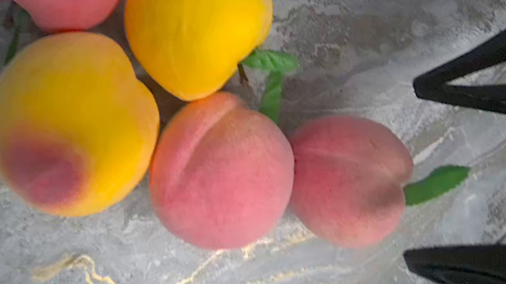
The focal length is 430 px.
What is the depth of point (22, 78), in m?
0.184
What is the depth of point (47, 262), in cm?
23.7
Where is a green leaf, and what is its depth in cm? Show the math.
Pixel: (447, 176)
Edges: (406, 199), (467, 166)
Size in pixels = sqrt((467 - 406)**2 + (199 - 166)**2) = 69 px
Real size ~ 4.0 cm
Distance = focal length * real size / size in pixels = 430 * 4.0 / 69 = 24.9 cm
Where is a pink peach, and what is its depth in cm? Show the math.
Pixel: (220, 165)
Edges: (179, 237), (262, 114)
Size in pixels = sqrt((262 - 179)**2 + (237 - 114)**2) = 148 px
Real size ~ 7.1 cm
Distance = focal length * real size / size in pixels = 430 * 7.1 / 148 = 20.6 cm
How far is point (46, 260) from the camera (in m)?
0.236
